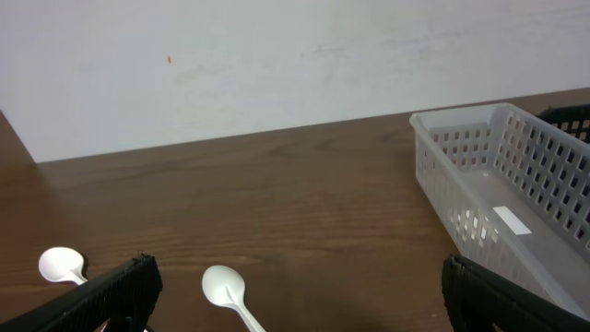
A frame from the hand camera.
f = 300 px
Work out how far the spoon at (224,285) is from the camera's viewpoint. Answer in inches. Answer in JSON.
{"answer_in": 11.6}

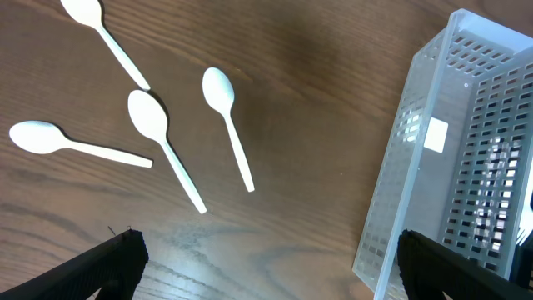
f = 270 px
Work out how far the white spoon at (89,17) is from the camera's viewpoint. Answer in inches. Answer in JSON.
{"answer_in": 13.4}

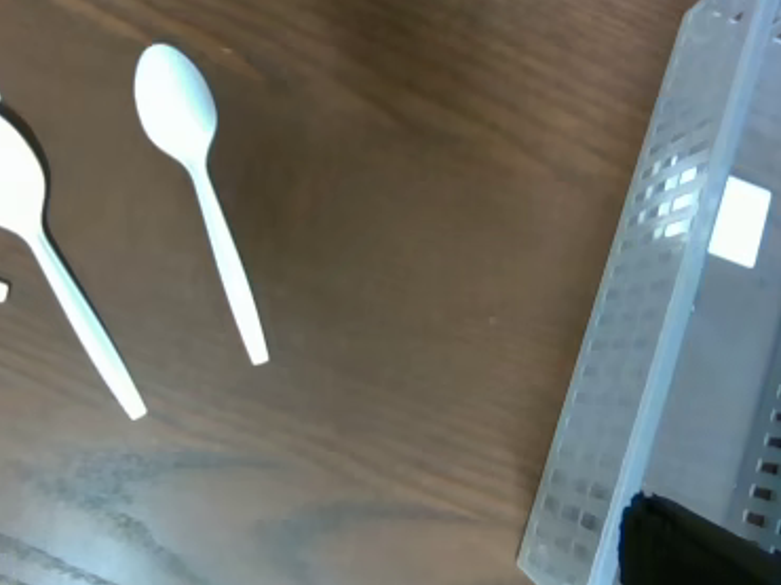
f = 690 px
Work out how far the white perforated container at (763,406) is from the camera's viewpoint. Answer in inches. Answer in JSON.
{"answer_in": 14.1}

